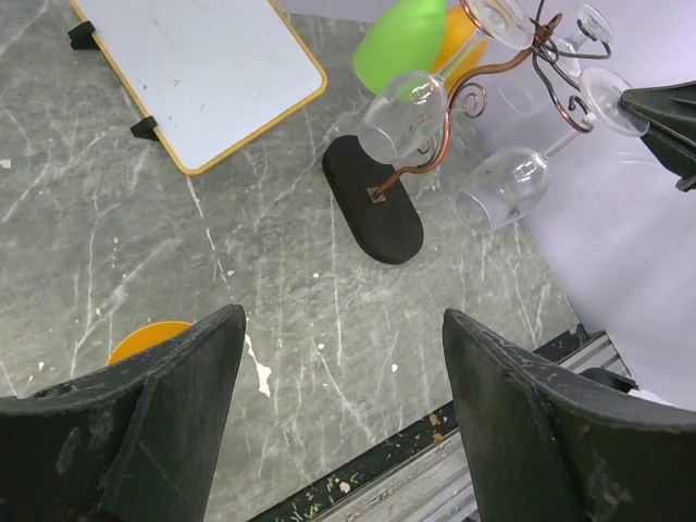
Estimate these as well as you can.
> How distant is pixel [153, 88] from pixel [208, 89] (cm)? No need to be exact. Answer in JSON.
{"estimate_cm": 7}
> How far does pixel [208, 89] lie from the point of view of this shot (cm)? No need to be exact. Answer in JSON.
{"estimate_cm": 51}
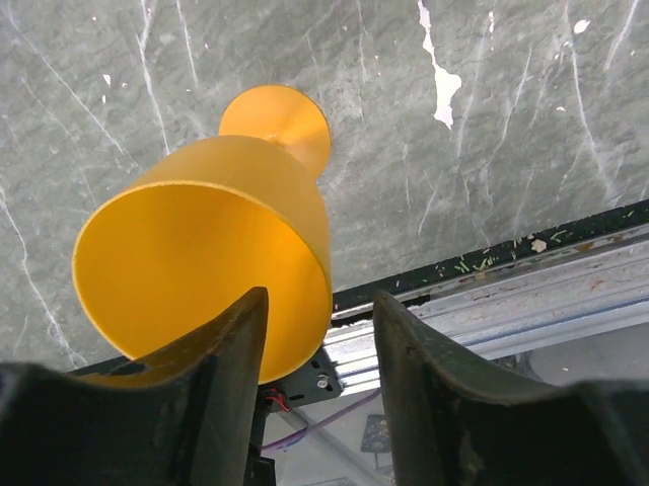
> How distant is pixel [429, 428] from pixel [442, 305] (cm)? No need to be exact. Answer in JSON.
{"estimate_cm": 27}
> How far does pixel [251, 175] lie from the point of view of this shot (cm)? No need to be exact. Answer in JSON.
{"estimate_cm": 12}
